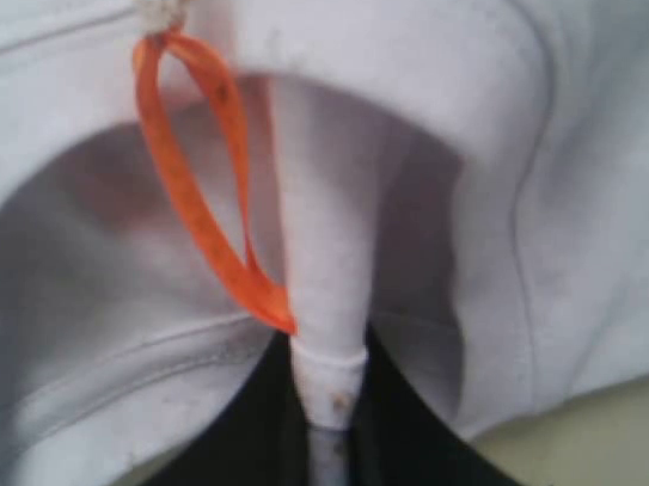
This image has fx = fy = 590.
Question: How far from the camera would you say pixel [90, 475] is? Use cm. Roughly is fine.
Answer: 14 centimetres

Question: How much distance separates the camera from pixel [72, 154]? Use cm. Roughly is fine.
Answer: 12 centimetres

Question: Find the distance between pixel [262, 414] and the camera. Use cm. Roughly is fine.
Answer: 8 centimetres

